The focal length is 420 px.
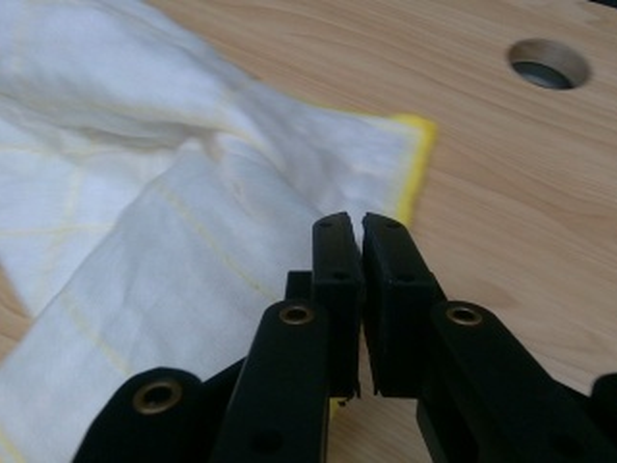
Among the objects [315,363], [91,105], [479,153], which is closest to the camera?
[315,363]

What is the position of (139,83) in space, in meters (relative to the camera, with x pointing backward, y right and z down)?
(-0.180, -0.072, -0.063)

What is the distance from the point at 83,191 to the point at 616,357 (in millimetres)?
228

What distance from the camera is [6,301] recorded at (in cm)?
16.7

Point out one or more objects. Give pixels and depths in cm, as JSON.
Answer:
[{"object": "cloth", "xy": [147, 240], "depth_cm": 15.9}]

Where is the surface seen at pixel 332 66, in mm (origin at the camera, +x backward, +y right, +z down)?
(-248, 14, -98)

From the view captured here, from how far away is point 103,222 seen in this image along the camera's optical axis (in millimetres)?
179

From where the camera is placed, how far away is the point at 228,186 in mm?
166

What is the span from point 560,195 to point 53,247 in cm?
22.9

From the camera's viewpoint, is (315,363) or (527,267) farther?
(527,267)

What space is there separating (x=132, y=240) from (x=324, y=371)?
124 millimetres

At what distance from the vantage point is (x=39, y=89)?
18.3 cm

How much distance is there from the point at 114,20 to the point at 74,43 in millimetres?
22

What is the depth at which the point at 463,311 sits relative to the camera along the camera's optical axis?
0.245ft

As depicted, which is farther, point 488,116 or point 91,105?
point 488,116

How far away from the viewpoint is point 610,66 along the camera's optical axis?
24.9cm

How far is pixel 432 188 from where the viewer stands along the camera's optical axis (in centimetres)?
19.9

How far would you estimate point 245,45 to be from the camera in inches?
10.15
